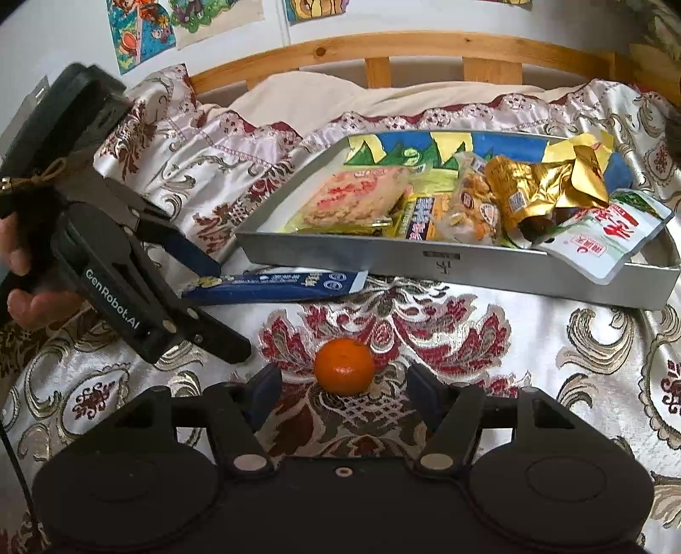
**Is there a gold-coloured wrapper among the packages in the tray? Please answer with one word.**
Yes

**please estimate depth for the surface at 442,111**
approximately 0.428 meters

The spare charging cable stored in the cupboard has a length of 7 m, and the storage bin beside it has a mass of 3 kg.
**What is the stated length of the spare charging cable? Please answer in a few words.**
7 m

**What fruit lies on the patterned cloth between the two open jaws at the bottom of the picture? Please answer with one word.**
Orange

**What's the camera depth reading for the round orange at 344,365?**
approximately 0.172 meters

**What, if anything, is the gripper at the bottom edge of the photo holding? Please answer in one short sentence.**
The gripper at the bottom edge is not holding anything.

